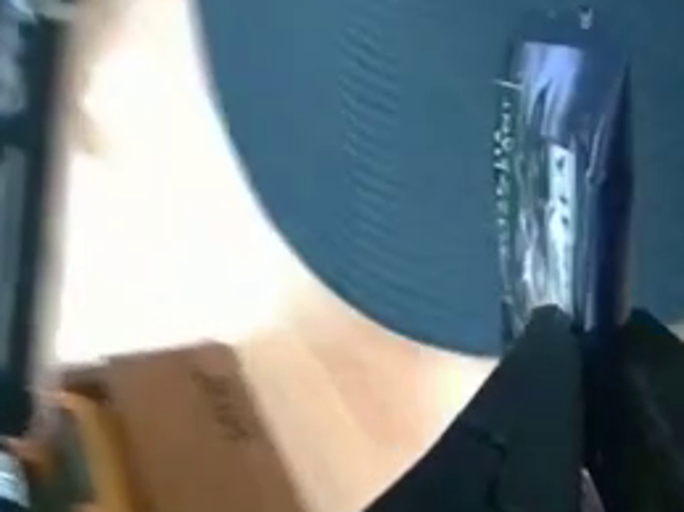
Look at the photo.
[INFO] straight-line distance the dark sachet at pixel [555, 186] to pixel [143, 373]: 10.5 inches.
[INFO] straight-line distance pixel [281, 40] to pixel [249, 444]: 5.7 inches.
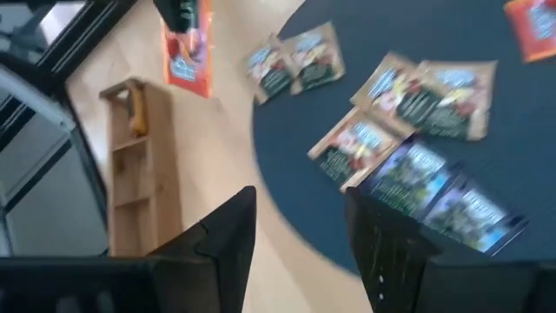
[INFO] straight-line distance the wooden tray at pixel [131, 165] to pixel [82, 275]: 16.4 inches.
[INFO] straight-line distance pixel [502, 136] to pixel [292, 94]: 8.7 inches.
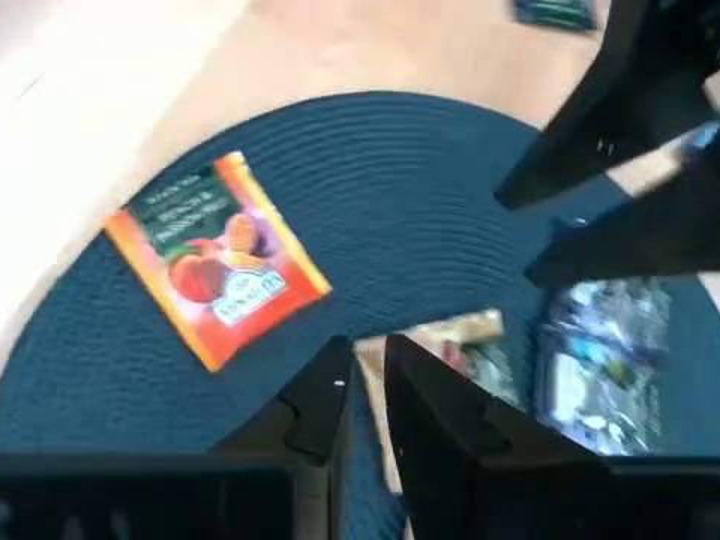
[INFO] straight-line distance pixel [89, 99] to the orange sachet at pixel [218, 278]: 4.0 inches.
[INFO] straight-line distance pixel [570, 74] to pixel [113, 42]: 10.7 inches.
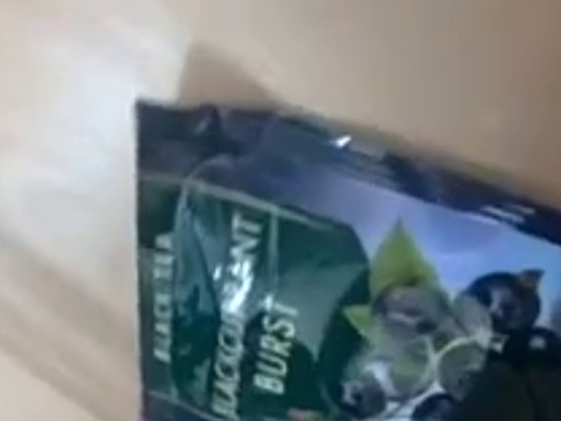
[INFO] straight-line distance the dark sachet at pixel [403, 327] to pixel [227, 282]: 0.9 inches.
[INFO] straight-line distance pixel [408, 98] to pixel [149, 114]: 1.3 inches.
